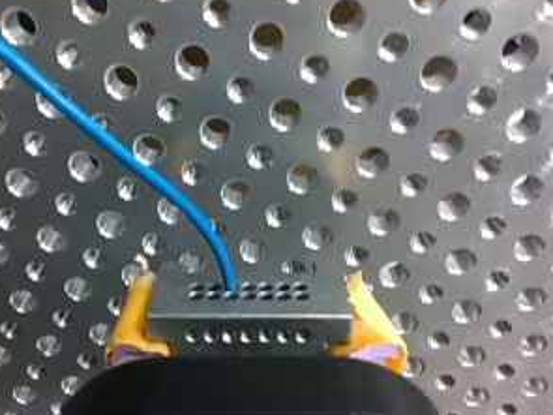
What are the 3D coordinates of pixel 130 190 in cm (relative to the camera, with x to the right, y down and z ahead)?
(-4.4, -0.5, 16.6)

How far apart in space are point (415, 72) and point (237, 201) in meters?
0.061

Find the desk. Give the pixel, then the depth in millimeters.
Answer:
(445, 164), 163 millimeters

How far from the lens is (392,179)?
16.5cm

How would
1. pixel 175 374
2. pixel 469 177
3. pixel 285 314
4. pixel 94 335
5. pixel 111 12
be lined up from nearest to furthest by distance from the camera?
pixel 175 374 < pixel 285 314 < pixel 111 12 < pixel 469 177 < pixel 94 335

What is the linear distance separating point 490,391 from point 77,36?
180 millimetres

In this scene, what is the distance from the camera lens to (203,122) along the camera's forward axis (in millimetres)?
156

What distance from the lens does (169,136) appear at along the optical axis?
0.515ft

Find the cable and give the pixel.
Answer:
[70, 117]

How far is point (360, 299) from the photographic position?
0.405ft

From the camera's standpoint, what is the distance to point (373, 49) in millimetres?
147

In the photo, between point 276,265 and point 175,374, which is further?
point 276,265

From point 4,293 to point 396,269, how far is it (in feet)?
0.423

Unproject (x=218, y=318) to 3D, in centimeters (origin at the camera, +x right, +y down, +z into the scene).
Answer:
(-1.1, 2.2, 10.9)

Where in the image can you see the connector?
(250, 331)

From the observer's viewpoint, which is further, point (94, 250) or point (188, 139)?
point (94, 250)

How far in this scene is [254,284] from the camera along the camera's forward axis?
4.70 inches

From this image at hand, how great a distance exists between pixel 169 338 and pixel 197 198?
6.2 centimetres

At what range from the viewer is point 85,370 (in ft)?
0.654

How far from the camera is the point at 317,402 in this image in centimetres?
7.6
